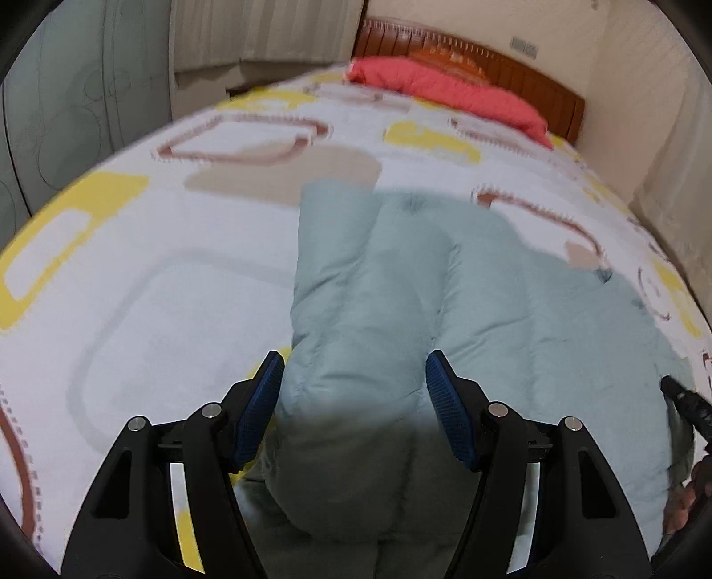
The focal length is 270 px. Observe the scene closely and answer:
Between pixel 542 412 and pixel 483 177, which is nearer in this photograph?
pixel 542 412

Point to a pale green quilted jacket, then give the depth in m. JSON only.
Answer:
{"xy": [445, 303], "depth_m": 0.143}

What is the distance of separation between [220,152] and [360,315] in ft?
1.036

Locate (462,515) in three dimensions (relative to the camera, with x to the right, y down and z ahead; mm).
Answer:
(41, 88, 74)

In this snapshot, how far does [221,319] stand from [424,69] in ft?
3.865

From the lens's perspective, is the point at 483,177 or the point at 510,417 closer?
the point at 510,417

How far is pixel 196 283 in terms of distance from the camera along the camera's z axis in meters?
0.157

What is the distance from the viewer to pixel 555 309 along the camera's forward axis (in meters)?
0.156

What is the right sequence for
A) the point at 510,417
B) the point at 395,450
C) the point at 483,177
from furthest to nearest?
1. the point at 483,177
2. the point at 395,450
3. the point at 510,417

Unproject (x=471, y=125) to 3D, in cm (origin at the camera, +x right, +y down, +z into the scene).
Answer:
(33.4, -48.1, 65.2)

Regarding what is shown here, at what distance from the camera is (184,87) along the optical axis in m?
1.324

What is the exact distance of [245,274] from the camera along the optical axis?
170 millimetres

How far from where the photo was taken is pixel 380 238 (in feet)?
0.517

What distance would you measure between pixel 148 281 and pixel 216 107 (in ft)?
1.843

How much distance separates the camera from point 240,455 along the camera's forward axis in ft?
0.199

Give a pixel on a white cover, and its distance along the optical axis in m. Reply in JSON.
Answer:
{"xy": [147, 276], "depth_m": 0.152}

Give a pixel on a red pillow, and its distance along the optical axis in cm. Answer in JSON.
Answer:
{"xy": [445, 89], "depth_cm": 81.3}

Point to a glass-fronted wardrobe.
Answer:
(67, 89)

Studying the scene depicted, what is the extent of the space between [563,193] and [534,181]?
0.289 ft

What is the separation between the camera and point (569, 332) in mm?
145

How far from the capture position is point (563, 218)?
1.110 ft
